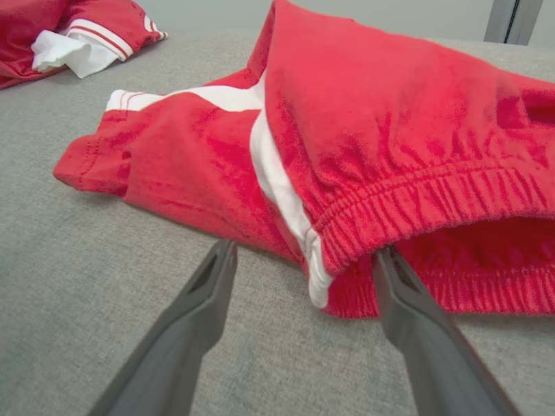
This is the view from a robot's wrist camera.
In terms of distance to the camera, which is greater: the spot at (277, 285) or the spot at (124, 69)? spot at (124, 69)
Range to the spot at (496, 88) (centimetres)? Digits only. 12.0
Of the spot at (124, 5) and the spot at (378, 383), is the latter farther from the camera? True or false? false
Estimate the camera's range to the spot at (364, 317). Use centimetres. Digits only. 12.8
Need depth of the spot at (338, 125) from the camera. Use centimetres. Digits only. 10.1
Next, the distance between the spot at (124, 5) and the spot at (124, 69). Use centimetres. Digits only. 10.2
